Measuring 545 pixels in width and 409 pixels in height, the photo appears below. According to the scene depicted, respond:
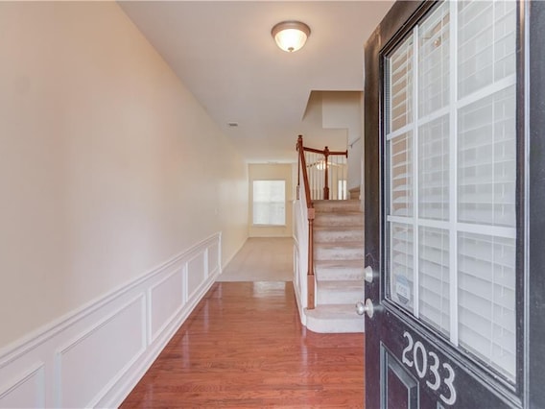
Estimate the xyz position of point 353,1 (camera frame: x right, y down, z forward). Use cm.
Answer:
(53, -131, 176)

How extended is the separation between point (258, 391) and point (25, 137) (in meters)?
2.00

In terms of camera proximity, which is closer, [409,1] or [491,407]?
[491,407]

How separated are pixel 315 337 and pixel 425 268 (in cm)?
216

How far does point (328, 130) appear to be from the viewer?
5.46 m

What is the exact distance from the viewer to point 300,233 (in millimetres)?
3363

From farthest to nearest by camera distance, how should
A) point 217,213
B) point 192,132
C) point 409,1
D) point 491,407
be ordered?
point 217,213
point 192,132
point 409,1
point 491,407

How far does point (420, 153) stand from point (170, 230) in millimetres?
2406

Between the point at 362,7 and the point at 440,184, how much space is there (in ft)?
5.36

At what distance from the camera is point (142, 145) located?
2.17m

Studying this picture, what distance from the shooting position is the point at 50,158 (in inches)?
51.7

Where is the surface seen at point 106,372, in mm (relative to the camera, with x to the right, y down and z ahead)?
(-1007, 1023, 1728)

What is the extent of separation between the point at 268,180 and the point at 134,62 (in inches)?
309

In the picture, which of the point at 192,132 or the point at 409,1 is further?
the point at 192,132

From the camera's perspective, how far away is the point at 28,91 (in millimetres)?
1199

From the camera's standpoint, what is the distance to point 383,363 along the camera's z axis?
99 centimetres

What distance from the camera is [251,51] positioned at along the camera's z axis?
2.33 m

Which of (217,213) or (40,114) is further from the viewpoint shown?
(217,213)

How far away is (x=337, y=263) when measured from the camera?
3.35m

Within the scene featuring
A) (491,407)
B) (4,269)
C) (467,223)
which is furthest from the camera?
(4,269)

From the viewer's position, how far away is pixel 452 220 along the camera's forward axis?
706 millimetres

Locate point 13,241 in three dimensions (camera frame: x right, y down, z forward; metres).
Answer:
(-1.01, 0.14, 1.13)

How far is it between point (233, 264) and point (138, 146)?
3.99 m
